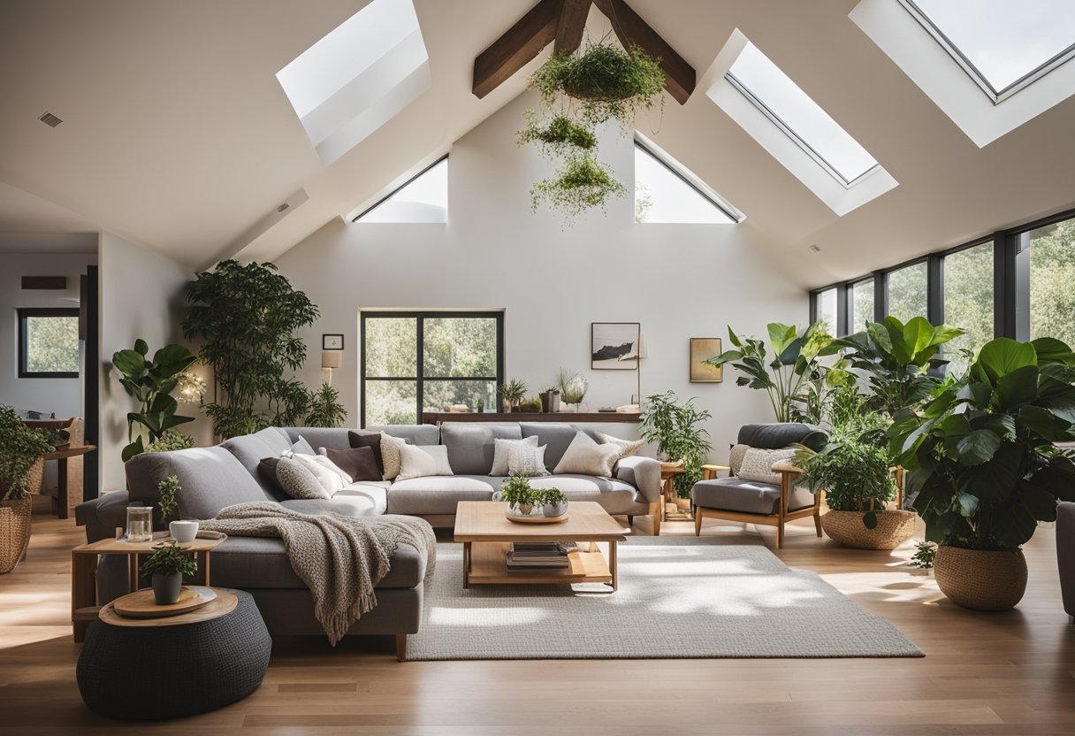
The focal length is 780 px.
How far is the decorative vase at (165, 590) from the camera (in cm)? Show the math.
Edge pixels: (167, 573), (167, 605)
True size ≈ 11.9 cm
Apparent size = 605 - 573 = 32 px
Depth = focal length * true size / apparent size = 780 * 11.9 / 32 = 290.1 cm
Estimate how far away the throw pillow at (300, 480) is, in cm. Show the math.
Edge pixels: (277, 458), (329, 498)
True size ≈ 43.4 cm
Apparent size = sqrt((329 - 277)^2 + (498 - 458)^2) = 66 px
Depth = focal length * true size / apparent size = 780 * 43.4 / 66 = 512.9 cm
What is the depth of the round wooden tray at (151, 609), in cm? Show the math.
Edge pixels: (111, 605), (215, 598)
True size ≈ 39.4 cm
Apparent size = sqrt((215 - 111)^2 + (605 - 598)^2) = 104 px
Depth = focal length * true size / apparent size = 780 * 39.4 / 104 = 295.5 cm
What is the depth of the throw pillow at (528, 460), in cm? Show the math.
Edge pixels: (508, 473), (548, 473)
True size ≈ 34.3 cm
Apparent size = 548 - 508 = 40 px
Depth = focal length * true size / apparent size = 780 * 34.3 / 40 = 668.8 cm
